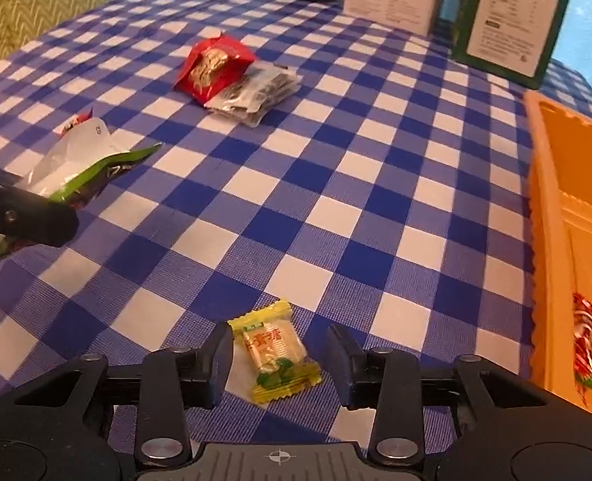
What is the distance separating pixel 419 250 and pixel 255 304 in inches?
4.01

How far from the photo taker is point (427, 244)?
233 mm

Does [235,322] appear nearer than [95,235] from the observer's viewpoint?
Yes

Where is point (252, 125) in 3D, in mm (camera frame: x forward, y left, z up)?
(296, 32, 87)

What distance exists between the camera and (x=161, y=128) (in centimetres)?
29.0

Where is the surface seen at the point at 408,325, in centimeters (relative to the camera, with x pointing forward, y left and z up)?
(19.4, -5.7, -4.3)

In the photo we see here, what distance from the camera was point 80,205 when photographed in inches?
6.58

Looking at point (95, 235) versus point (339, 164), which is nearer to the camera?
point (95, 235)

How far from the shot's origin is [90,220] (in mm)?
220

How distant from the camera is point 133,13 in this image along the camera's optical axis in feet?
1.577

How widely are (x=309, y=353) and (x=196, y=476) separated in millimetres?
132

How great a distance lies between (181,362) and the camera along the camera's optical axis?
0.092 m

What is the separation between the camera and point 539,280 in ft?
0.657

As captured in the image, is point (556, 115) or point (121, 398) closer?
point (121, 398)

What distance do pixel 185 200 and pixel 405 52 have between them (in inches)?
13.69

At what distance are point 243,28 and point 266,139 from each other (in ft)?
0.802

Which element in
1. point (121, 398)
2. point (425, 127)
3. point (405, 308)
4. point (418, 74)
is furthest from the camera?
point (418, 74)

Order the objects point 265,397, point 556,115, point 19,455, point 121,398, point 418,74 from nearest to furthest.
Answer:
1. point 19,455
2. point 121,398
3. point 265,397
4. point 556,115
5. point 418,74

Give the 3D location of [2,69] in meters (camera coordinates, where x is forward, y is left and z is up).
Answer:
(0.358, 0.353, 0.208)

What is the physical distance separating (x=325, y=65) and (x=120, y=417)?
1.193 ft

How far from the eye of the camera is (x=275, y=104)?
0.318m

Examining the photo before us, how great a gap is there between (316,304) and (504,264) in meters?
0.126

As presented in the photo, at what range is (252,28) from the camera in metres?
0.447
